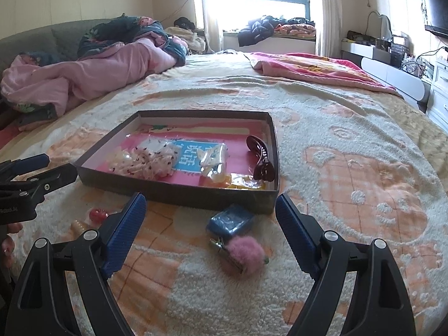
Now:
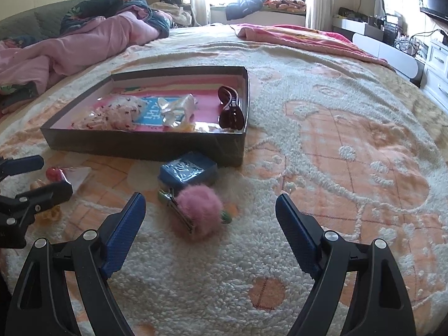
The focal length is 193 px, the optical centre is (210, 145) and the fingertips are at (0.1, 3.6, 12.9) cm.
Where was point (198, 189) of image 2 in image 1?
[246, 240]
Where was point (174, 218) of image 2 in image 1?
[224, 261]
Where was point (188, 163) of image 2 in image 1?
[232, 215]
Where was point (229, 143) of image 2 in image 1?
[264, 197]
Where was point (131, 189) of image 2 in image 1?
[179, 234]
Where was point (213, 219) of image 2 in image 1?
[258, 263]
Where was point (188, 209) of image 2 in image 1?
[240, 257]
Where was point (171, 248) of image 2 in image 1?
[222, 284]
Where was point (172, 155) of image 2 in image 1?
[215, 206]
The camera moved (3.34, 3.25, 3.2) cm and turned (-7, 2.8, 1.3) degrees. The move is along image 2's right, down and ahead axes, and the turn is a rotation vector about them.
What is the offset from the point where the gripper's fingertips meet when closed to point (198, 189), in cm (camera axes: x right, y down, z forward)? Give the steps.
In image 1: (246, 240)
Lens distortion: too large to triangulate
Estimated depth ≈ 12.8 cm
Right of the camera = (x - centre x) * depth / focal length = (198 - 210) * 12.8 / 193 = -0.8 cm
Down from the camera = (y - centre y) * depth / focal length = (189 - 145) * 12.8 / 193 = 2.9 cm
Offset = (right, down, depth) - fingertips = (-0.8, 2.9, 12.8) - (0.1, 3.6, 12.9) = (-0.9, -0.7, -0.1) cm
If I closed now, would that point be between the fingertips? yes
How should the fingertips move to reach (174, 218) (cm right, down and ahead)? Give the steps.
In image 1: (224, 261)
Lens distortion: too large to triangulate
Estimated depth ≈ 13.4 cm
Right of the camera ≈ -2.7 cm
Down from the camera ≈ 5.4 cm
Offset = (right, down, depth) - fingertips = (-2.7, 5.4, 13.4) - (0.1, 3.6, 12.9) = (-2.8, 1.8, 0.5) cm
If I closed now, would that point be between the fingertips? maybe
